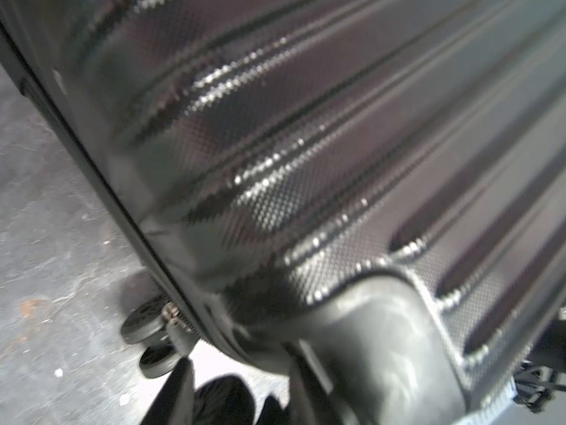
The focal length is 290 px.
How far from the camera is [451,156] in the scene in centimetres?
9.9

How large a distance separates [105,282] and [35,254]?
6.0 cm

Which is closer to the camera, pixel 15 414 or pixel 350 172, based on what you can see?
pixel 350 172

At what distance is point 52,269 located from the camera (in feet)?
0.70

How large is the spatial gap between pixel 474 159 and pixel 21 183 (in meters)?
0.29

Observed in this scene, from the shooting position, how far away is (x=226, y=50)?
0.07m

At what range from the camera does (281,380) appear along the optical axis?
309 mm

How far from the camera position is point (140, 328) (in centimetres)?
21.7

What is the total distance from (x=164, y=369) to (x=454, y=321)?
0.748 ft

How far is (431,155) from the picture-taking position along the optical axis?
0.312 ft

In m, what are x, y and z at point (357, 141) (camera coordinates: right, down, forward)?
(0.020, -0.018, 0.083)

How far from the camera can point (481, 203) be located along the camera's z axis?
0.10m

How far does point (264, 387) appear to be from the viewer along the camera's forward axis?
0.30m

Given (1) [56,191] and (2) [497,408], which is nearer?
(1) [56,191]

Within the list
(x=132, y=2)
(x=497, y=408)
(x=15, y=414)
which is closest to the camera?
(x=132, y=2)

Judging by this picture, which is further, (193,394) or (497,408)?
(497,408)

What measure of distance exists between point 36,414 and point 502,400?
23.15 inches

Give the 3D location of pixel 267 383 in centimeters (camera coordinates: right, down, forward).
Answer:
(-1.9, 16.8, 30.1)

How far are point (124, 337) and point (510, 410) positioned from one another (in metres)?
0.56

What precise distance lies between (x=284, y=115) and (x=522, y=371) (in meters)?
0.58

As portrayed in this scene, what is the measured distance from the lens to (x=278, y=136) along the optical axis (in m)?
0.07

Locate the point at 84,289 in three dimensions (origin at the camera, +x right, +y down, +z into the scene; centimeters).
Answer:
(-17.3, 6.3, 22.3)

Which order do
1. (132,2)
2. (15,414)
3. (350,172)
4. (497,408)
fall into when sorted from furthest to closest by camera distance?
(497,408) > (15,414) > (350,172) > (132,2)
